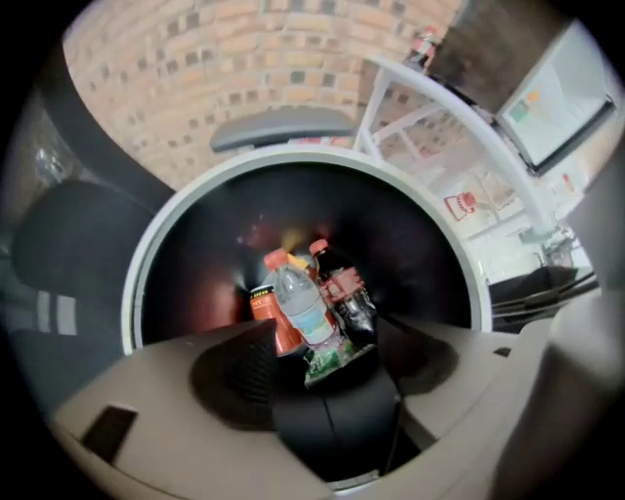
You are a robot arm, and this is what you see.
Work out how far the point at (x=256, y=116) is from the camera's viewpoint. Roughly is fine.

about 173 mm

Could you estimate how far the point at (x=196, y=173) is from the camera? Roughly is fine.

about 541 mm

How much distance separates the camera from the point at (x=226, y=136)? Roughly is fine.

about 154 mm

